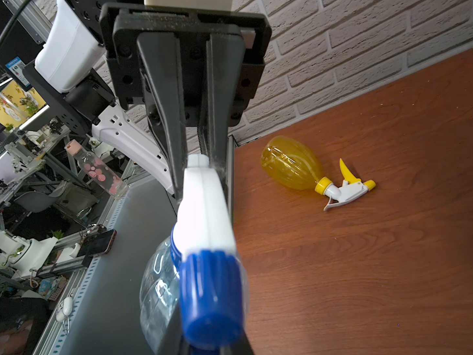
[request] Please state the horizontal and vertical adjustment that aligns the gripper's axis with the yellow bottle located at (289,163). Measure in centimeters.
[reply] right by 16.5 cm, down by 7.8 cm
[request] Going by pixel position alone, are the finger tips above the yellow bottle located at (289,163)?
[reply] no
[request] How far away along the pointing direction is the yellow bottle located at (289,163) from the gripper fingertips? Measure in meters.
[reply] 0.350 m
